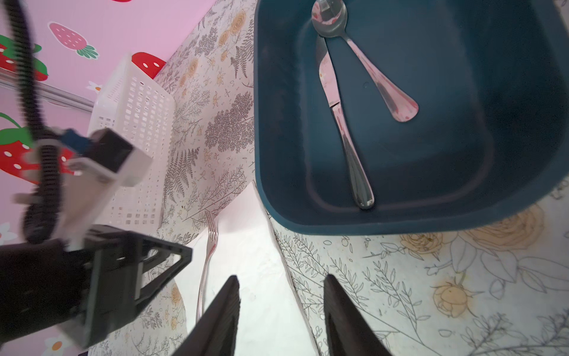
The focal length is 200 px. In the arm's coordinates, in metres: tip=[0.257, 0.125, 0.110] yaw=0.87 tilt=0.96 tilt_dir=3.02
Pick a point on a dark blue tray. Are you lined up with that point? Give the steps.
Dark blue tray: at (461, 166)
Spot straight below the gripper: (351, 264)
Error right in the picture ≈ 0.083 m
Error up in the picture ≈ 0.063 m
Picture right, in the arm's axes = (cos(yaw), sin(yaw)) = (cos(0.87), sin(0.87)) = (0.645, 0.764)
Picture up, in the arm's axes = (-sin(yaw), cos(yaw)) = (-0.764, 0.645)
Move = error right × picture right + error up × picture up = 0.083 × (0.645, 0.764) + 0.063 × (-0.764, 0.645) = (0.005, 0.104) m
Goal = tip + move = (0.257, 0.125) + (0.005, 0.104) = (0.262, 0.229) m
Distance to move = √(0.005² + 0.104²) = 0.104 m
Lined up (within 0.02 m)? 0.104 ≥ 0.02, so no
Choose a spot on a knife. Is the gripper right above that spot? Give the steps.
Knife: at (362, 192)
Spot straight below the gripper: (351, 264)
Error right in the picture ≈ 0.019 m
Error up in the picture ≈ 0.055 m
Picture right, in the arm's axes = (cos(yaw), sin(yaw)) = (cos(0.87), sin(0.87)) = (0.645, 0.764)
Picture up, in the arm's axes = (-sin(yaw), cos(yaw)) = (-0.764, 0.645)
Move = error right × picture right + error up × picture up = 0.019 × (0.645, 0.764) + 0.055 × (-0.764, 0.645) = (-0.030, 0.050) m
Goal = tip + move = (0.257, 0.125) + (-0.030, 0.050) = (0.227, 0.175) m
Distance to move = √((-0.030)² + 0.050²) = 0.058 m
Lined up (within 0.02 m)? 0.058 ≥ 0.02, so no
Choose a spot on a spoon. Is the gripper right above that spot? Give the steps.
Spoon: at (400, 101)
Spot straight below the gripper: (351, 264)
Error right in the picture ≈ 0.056 m
Error up in the picture ≈ 0.121 m
Picture right, in the arm's axes = (cos(yaw), sin(yaw)) = (cos(0.87), sin(0.87)) = (0.645, 0.764)
Picture up, in the arm's axes = (-sin(yaw), cos(yaw)) = (-0.764, 0.645)
Move = error right × picture right + error up × picture up = 0.056 × (0.645, 0.764) + 0.121 × (-0.764, 0.645) = (-0.056, 0.121) m
Goal = tip + move = (0.257, 0.125) + (-0.056, 0.121) = (0.201, 0.246) m
Distance to move = √((-0.056)² + 0.121²) = 0.133 m
Lined up (within 0.02 m)? 0.133 ≥ 0.02, so no
